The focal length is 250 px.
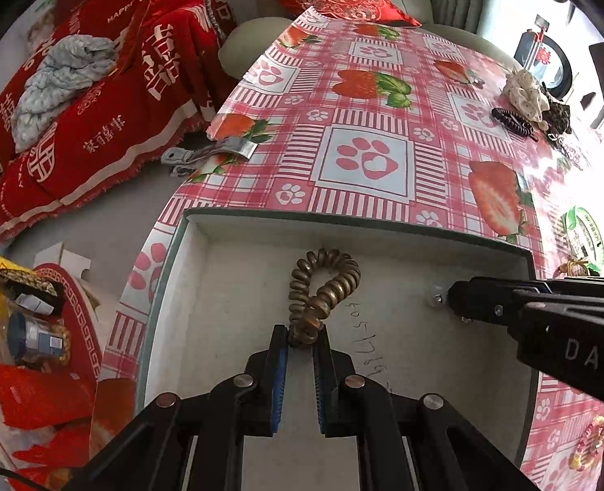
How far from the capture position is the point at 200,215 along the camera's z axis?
0.133 meters

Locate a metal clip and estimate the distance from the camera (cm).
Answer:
[212, 152], 19.9 cm

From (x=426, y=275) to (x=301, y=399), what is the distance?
100 mm

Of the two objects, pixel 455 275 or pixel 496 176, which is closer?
pixel 455 275

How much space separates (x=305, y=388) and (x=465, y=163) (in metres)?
0.212

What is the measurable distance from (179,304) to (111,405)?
0.305 ft

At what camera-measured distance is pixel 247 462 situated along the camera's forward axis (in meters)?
0.098

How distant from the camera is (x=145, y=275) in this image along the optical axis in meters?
0.153

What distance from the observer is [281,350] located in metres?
0.095

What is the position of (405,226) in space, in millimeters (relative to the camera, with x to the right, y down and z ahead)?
(53, -10, 121)

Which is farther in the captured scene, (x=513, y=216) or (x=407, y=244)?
(x=513, y=216)

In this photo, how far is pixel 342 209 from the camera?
0.165 metres

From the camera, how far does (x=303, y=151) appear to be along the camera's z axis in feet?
0.629

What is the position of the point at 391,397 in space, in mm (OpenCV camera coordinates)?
(29, 48, 66)

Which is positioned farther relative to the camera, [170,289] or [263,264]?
[263,264]

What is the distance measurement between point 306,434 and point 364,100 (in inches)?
10.77

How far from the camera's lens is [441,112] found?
0.208m

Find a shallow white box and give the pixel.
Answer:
[380, 240]

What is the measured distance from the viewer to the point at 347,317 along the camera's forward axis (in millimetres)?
130

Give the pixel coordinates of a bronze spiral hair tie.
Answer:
(322, 282)
